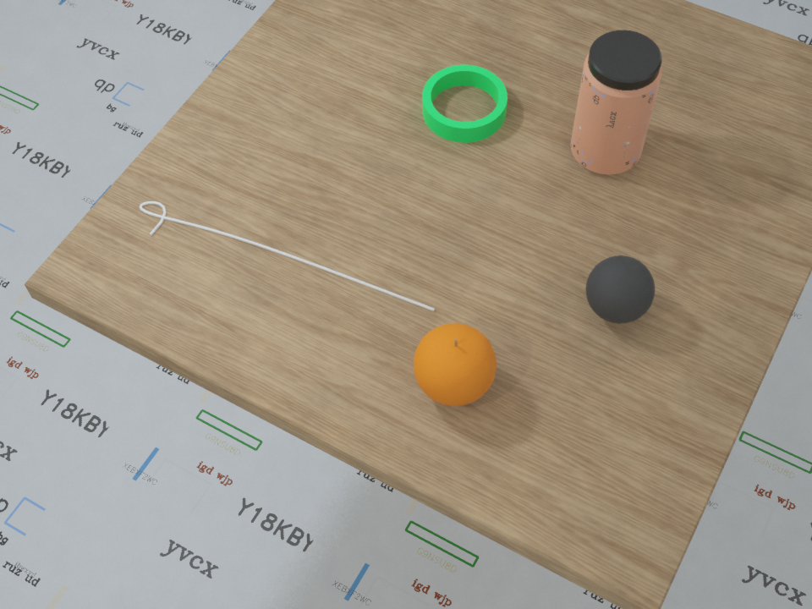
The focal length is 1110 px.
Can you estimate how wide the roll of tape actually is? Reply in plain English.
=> Close to 9.3cm.
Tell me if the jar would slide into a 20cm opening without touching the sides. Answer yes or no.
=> Yes
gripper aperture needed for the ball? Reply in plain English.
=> 6.5cm or so.
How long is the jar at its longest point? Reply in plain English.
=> It's about 15.5cm long.
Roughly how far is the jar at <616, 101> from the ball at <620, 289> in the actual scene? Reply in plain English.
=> 19.3cm or so.
